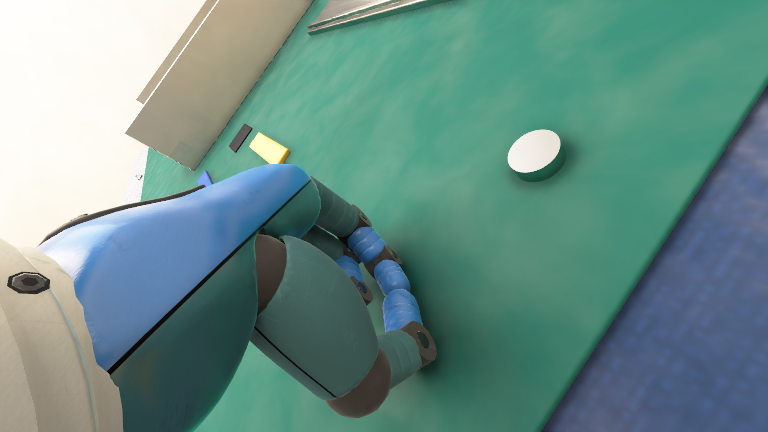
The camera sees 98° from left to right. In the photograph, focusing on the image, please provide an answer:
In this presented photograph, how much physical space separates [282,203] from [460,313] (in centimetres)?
8.6

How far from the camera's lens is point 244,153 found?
469mm

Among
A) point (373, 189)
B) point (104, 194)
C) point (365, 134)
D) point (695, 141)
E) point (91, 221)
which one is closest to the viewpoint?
point (91, 221)

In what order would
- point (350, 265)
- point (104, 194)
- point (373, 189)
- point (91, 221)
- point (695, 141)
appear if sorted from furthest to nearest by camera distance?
point (104, 194) > point (373, 189) > point (350, 265) > point (695, 141) > point (91, 221)

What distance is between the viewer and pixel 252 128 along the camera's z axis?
1.638 feet

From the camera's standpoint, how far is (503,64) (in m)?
0.196

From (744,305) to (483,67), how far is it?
0.551ft

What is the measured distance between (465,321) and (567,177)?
0.237 ft

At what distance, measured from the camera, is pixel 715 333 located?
9.2 cm

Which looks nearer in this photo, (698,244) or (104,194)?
(698,244)

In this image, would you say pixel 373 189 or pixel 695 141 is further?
pixel 373 189

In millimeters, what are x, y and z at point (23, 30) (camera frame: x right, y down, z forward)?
(-2165, -1114, 2015)

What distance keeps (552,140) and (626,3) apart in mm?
84

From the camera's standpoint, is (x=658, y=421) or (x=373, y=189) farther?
(x=373, y=189)

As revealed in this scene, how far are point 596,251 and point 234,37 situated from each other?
67.6cm

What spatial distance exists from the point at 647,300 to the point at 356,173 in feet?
0.606

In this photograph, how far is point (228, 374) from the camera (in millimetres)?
67

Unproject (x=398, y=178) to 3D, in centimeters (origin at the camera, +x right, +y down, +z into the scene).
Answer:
(0.9, -2.4, 21.1)

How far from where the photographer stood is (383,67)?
30.2cm

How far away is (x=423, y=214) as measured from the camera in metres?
0.182

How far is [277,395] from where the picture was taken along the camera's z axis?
0.191 m

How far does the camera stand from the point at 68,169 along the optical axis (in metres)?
2.332

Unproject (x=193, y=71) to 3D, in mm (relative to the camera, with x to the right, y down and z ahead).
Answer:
(-331, -251, 583)
